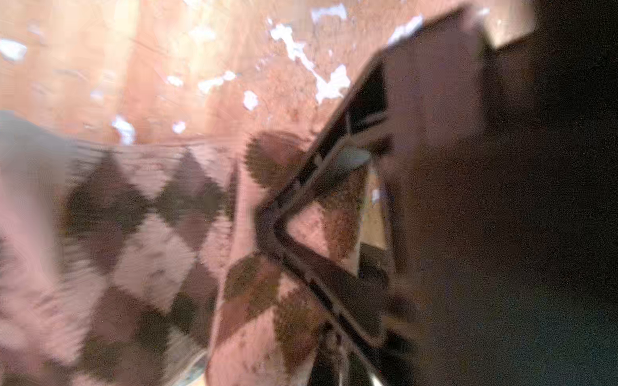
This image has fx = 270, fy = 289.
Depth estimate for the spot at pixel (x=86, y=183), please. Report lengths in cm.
About 11.4cm.
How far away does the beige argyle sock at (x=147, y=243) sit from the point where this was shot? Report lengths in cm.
About 11.9cm.
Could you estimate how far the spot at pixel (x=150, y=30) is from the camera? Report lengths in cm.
About 10.8cm.
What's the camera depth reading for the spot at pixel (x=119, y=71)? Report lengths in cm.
About 11.0cm.
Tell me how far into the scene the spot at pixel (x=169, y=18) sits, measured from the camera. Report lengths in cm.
About 10.8cm.
